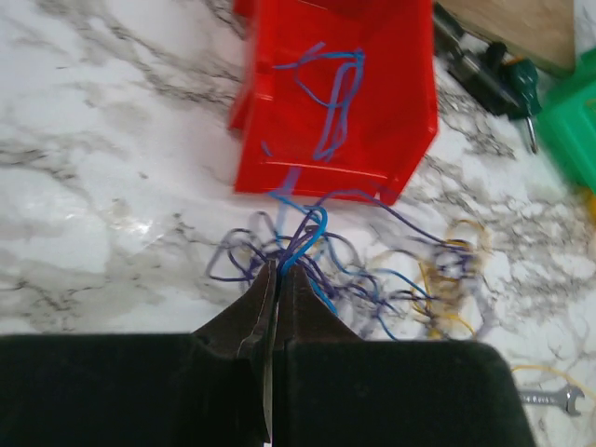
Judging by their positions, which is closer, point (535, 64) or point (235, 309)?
point (235, 309)

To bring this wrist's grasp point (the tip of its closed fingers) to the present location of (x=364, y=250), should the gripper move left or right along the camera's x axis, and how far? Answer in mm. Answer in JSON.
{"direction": "right", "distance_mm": 57}

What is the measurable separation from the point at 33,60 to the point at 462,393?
27.8 cm

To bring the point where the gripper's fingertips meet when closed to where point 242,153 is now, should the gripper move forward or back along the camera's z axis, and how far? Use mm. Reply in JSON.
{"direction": "forward", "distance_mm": 59}

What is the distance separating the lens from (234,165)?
25.7 centimetres

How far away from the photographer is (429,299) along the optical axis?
311 mm

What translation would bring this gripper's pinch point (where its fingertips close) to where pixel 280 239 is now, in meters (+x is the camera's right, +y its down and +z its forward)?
(-0.008, -0.010, 0.112)

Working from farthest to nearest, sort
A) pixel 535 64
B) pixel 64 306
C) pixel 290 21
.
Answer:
1. pixel 535 64
2. pixel 290 21
3. pixel 64 306

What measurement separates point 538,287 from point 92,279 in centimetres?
39.6

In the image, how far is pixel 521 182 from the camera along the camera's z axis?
0.375 m

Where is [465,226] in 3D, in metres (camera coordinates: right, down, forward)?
(0.152, -0.001, 0.336)

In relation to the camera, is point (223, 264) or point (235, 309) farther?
point (223, 264)

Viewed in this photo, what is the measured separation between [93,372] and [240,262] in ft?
0.728

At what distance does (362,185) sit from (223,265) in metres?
0.110

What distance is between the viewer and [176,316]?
231 millimetres

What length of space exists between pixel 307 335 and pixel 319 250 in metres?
0.198

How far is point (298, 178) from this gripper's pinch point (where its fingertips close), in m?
0.096

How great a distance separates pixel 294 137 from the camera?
0.274 meters

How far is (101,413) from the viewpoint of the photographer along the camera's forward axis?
0.029 meters

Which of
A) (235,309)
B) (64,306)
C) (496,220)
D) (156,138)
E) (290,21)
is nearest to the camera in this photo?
(235,309)

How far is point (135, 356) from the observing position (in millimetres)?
31

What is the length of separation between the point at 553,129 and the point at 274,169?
317 millimetres

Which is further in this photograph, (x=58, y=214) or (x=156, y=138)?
(x=156, y=138)

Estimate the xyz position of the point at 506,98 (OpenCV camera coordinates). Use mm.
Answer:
(197, -124, 346)

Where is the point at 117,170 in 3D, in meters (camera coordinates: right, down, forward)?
(-0.114, -0.036, 0.227)

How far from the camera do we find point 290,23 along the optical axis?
283 millimetres

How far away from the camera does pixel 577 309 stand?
1.267ft
